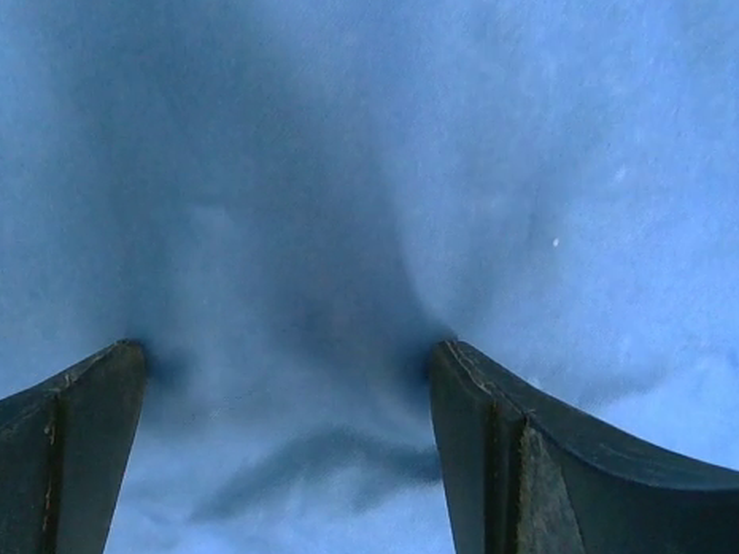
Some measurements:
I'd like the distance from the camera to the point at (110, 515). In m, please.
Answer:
Roughly 0.119 metres from the viewpoint.
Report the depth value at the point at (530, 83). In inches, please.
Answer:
The point at (530, 83) sits about 4.5 inches away.
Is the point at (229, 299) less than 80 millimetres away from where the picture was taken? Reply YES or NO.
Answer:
NO
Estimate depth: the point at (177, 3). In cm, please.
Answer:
Depth: 10.3 centimetres.
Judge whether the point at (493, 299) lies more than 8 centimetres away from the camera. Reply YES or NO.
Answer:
YES
